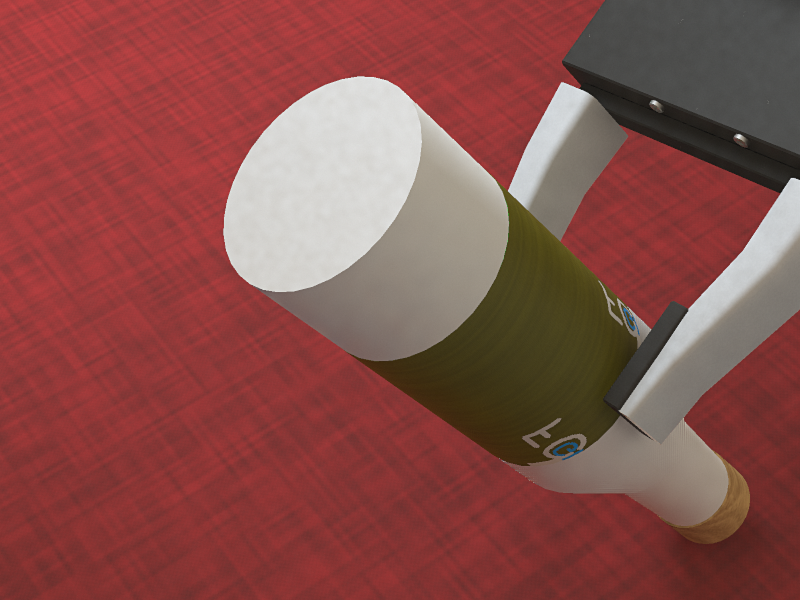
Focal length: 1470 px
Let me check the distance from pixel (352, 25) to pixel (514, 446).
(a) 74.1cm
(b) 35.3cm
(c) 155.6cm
b
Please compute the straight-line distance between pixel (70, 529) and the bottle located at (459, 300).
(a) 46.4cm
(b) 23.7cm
b
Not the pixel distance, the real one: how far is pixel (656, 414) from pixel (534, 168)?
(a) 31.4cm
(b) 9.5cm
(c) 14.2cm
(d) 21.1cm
b
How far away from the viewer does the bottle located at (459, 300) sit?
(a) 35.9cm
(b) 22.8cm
a
